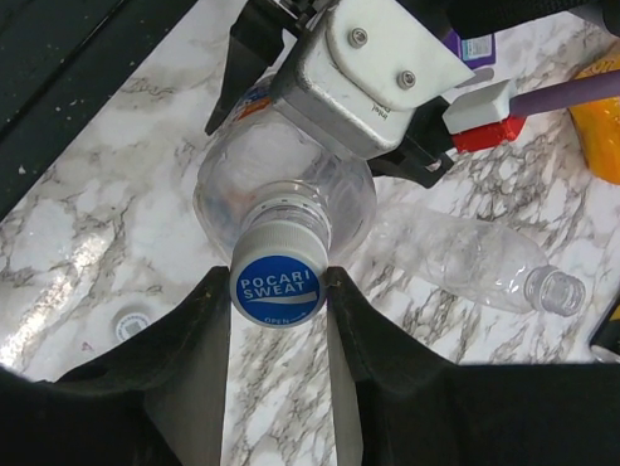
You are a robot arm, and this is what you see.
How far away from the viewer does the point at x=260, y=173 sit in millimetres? 174 mm
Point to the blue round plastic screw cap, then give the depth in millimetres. x=278, y=276, 139 mm
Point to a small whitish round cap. x=130, y=321
